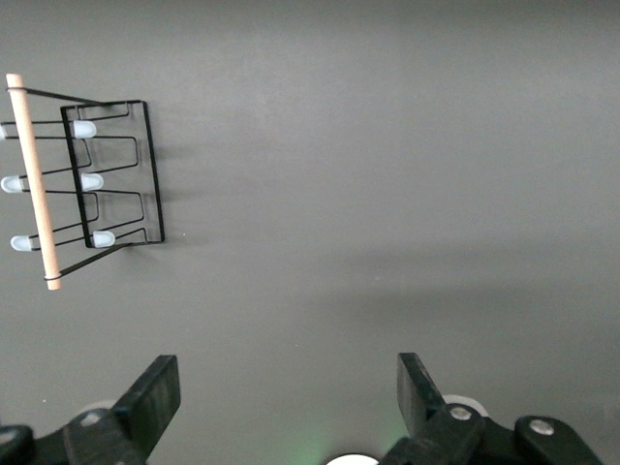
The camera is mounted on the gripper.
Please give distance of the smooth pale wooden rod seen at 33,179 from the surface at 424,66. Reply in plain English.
roughly 0.541 m
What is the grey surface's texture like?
The grey surface looks mostly smooth and plain, with soft shadows across it.
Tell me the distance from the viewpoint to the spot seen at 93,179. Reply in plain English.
0.483 m or so.
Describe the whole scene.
A black wire rack with white-tipped prongs and a pale wooden rod sits at the upper left on a plain grey surface. Two black gripper fingers reach in from the bottom of the view, and the rest of the surface is mostly empty.
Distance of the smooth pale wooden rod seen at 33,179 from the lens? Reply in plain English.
Depth: 0.435 m.
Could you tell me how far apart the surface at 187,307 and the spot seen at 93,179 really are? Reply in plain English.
Roughly 0.267 m.
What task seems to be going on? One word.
Grasping
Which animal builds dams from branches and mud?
Beavers build dams from branches and mud.
